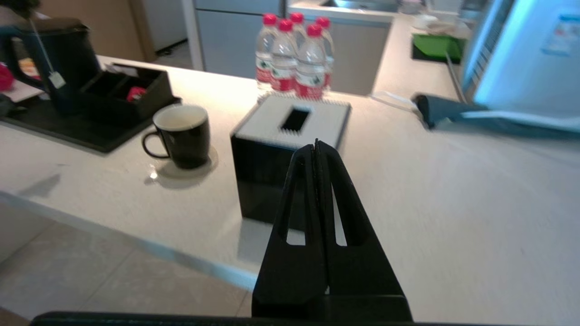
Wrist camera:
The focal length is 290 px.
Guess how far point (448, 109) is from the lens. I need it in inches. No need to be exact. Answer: 26 in
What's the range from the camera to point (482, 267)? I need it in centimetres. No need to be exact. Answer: 39 cm
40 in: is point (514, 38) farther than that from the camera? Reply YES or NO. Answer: NO
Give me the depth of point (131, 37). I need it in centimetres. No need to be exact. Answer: 268 cm
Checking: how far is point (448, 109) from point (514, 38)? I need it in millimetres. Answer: 178 mm
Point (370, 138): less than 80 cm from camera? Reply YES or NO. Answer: YES
